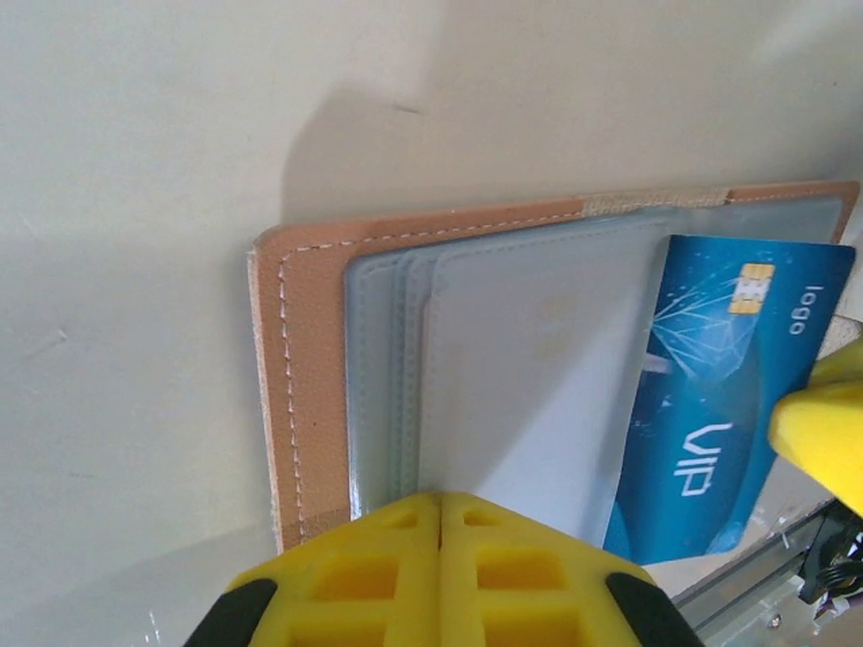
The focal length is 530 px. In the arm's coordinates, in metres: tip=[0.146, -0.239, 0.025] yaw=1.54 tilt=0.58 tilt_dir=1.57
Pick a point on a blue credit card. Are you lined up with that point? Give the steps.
Blue credit card: pixel (745, 306)
Where the gripper would land: (410, 485)
Gap right in the picture ≈ 0.069 m
Gap up in the picture ≈ 0.027 m
Picture right, in the arm's axes = (cos(yaw), sin(yaw)) = (cos(1.54), sin(1.54)) = (0.031, 1.000)
Picture up, in the arm's axes = (-sin(yaw), cos(yaw)) = (-1.000, 0.031)
Move = gap right × picture right + gap up × picture up = 0.069 × (0.031, 1.000) + 0.027 × (-1.000, 0.031) = (-0.025, 0.070) m
Goal = tip + move = (0.146, -0.239) + (-0.025, 0.070) = (0.121, -0.169) m
Length of the move = √((-0.025)² + 0.070²) = 0.074 m
Lined up (within 0.02 m)? 0.074 ≥ 0.02, so no
